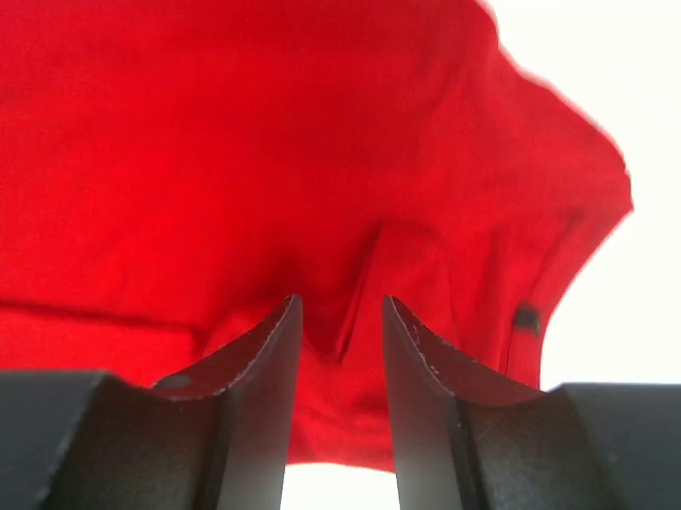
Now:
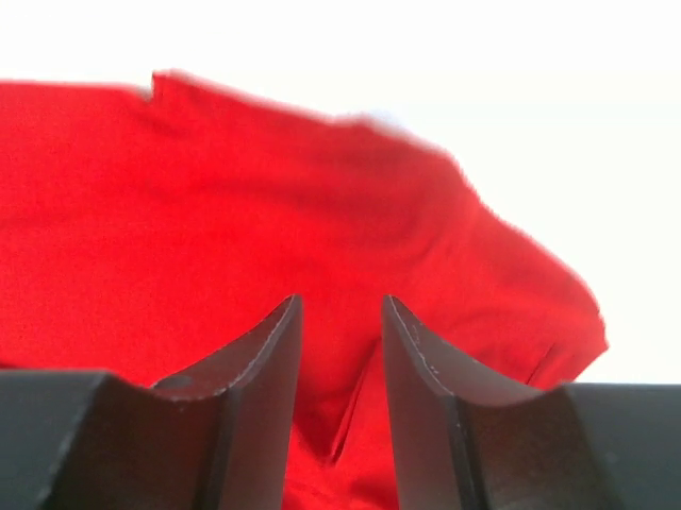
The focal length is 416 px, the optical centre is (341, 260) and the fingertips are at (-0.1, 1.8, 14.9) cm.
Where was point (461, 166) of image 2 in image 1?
out of view
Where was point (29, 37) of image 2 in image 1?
out of view
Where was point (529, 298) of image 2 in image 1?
[549, 157]
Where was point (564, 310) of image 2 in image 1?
[587, 168]
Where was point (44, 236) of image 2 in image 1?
out of view
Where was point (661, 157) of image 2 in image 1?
out of view
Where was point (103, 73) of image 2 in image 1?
out of view
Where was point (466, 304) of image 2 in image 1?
[481, 168]
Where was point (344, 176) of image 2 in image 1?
[345, 14]
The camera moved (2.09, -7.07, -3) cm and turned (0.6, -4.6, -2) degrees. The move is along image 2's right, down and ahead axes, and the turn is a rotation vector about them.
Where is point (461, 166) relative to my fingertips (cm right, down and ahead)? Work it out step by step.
Match in image 1: out of view, so can't triangulate
Estimated depth ≈ 22.6 cm
Right of the camera = (x − centre x) × depth ÷ focal length = (461 − 341) × 22.6 ÷ 416 = 6.5 cm
Down from the camera = (y − centre y) × depth ÷ focal length = (166 − 260) × 22.6 ÷ 416 = -5.1 cm
Offset = (right, down, depth) − fingertips = (6.5, -5.1, 22.6) − (-0.1, 1.8, 14.9) = (6.6, -6.9, 7.7) cm
Would the fingertips close on that exact spot? no
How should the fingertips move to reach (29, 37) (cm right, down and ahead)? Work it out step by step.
Match in image 1: out of view, so can't triangulate
Estimated depth ≈ 24.4 cm
Right of the camera ≈ -18.5 cm
Down from the camera ≈ -13.2 cm
Offset = (right, down, depth) − fingertips = (-18.5, -13.2, 24.4) − (-0.1, 1.8, 14.9) = (-18.4, -15.0, 9.5) cm
Would the fingertips close on that exact spot? no
